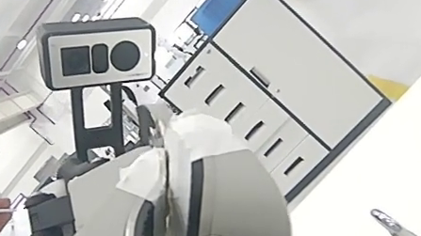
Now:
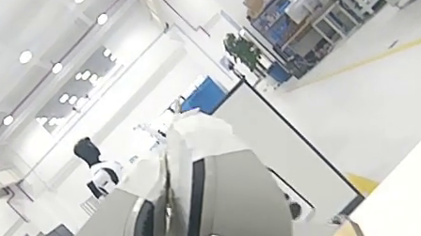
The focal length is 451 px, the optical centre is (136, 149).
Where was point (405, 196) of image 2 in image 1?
out of view
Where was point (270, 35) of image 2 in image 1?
out of view
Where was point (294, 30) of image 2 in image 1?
out of view
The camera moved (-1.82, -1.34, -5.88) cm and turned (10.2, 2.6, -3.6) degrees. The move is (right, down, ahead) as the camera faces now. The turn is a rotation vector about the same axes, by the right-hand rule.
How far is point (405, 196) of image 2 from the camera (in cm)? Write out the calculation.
In image 1: out of view, so can't triangulate
Depth: about 55.6 cm
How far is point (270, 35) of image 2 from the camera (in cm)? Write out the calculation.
In image 1: out of view, so can't triangulate
Depth: about 615.0 cm
